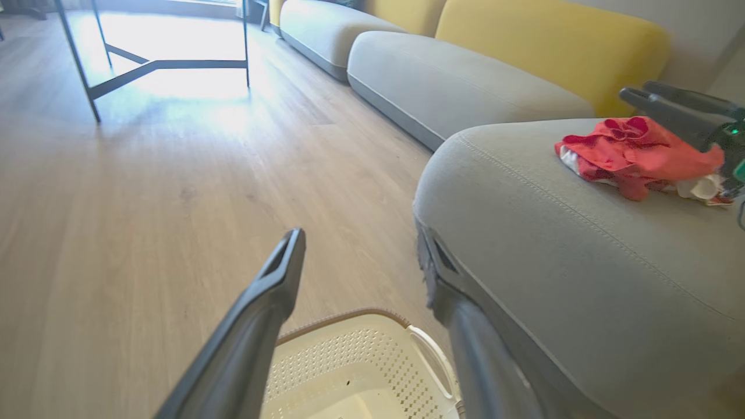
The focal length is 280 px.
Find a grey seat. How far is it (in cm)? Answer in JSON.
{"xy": [612, 272], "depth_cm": 38.3}
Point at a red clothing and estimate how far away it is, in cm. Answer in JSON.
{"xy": [632, 153], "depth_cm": 40.8}
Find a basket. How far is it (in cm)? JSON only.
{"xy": [361, 367], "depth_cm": 49.8}
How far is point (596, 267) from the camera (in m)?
0.40
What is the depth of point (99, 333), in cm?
48.6
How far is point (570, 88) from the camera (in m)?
1.15
